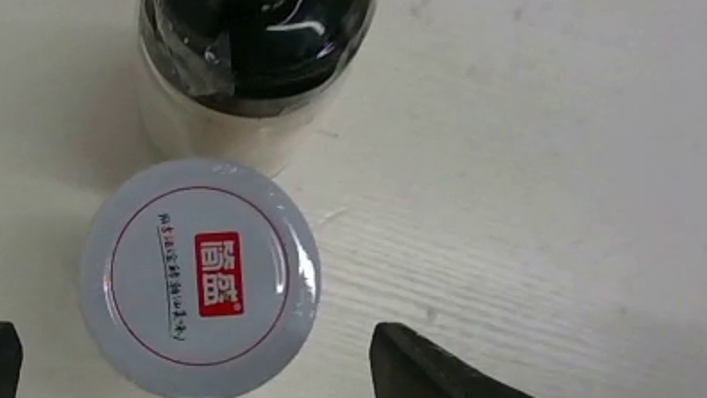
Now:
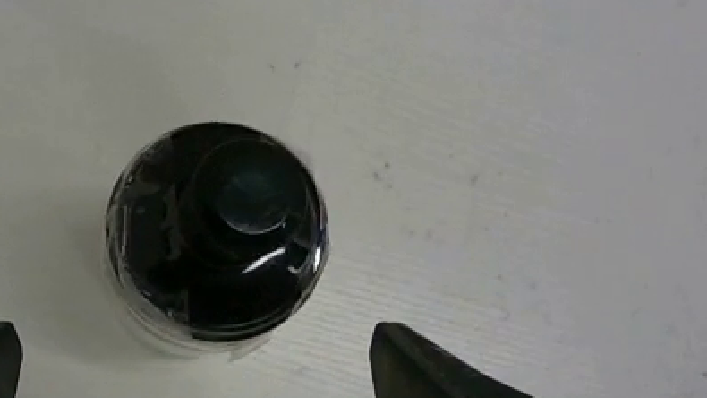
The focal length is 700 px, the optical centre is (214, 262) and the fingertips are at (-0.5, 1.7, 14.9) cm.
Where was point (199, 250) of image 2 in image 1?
out of view
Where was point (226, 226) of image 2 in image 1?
out of view
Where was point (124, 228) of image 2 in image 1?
out of view
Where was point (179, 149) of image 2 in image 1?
out of view
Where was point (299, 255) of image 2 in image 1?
[345, 0]
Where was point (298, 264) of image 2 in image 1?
[343, 13]
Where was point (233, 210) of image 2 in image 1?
out of view
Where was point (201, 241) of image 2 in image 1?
out of view
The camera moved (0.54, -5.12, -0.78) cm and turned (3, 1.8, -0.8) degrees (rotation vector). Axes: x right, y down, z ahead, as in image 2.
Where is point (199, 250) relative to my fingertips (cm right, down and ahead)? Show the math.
Same point in image 1: out of view, so can't triangulate
Depth ≈ 16.5 cm
Right of the camera = (x - centre x) · depth / focal length = (199 - 214) · 16.5 / 700 = -0.4 cm
Down from the camera = (y - centre y) · depth / focal length = (250 - 262) · 16.5 / 700 = -0.3 cm
From the fingertips = (right, down, depth) - fingertips = (-0.4, -0.3, 16.5) - (-0.5, 1.7, 14.9) = (0.1, -2.0, 1.6) cm
Between the fingers? no
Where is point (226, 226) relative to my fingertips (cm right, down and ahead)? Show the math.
Same point in image 1: out of view, so can't triangulate
Depth ≈ 14.7 cm
Right of the camera = (x - centre x) · depth / focal length = (226 - 214) · 14.7 / 700 = 0.3 cm
Down from the camera = (y - centre y) · depth / focal length = (226 - 262) · 14.7 / 700 = -0.8 cm
From the fingertips = (right, down, depth) - fingertips = (0.3, -0.8, 14.7) - (-0.5, 1.7, 14.9) = (0.8, -2.5, -0.2) cm
Between the fingers? no
